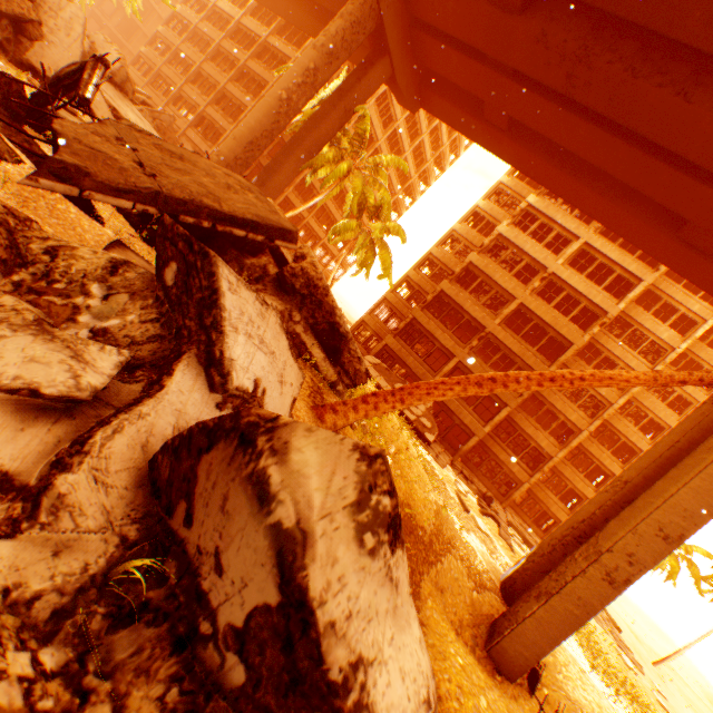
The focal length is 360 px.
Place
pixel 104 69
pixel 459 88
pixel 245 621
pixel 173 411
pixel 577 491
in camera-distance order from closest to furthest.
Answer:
1. pixel 245 621
2. pixel 173 411
3. pixel 104 69
4. pixel 459 88
5. pixel 577 491

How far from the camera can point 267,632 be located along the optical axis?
1.51 m

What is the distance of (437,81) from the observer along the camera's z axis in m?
22.5

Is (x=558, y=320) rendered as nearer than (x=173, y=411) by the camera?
No

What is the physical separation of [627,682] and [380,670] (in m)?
23.7

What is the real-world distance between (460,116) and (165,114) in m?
18.8

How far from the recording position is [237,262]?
7.82 meters

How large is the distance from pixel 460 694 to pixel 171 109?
50092 mm

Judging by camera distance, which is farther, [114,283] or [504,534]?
[504,534]

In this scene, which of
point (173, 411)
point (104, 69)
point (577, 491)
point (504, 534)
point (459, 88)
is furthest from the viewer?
point (577, 491)

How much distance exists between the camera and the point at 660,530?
34.1 ft

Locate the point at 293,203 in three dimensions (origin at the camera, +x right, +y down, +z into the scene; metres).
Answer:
(-6.87, -16.73, 38.94)

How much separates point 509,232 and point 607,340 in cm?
1160

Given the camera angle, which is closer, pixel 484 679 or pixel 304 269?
pixel 304 269

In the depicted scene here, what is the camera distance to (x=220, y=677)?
5.33 feet

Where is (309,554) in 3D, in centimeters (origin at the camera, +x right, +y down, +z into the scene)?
(-20, 83, 150)

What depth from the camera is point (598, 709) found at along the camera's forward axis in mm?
12078

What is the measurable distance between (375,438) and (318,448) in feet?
31.1

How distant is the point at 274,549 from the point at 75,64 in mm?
8354

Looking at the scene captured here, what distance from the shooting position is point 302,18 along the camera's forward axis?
28.0 metres

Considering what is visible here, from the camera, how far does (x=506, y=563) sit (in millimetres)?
16750

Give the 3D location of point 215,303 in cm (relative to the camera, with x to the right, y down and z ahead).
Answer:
(-110, -41, 279)

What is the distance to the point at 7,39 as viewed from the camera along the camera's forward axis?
9.92 meters
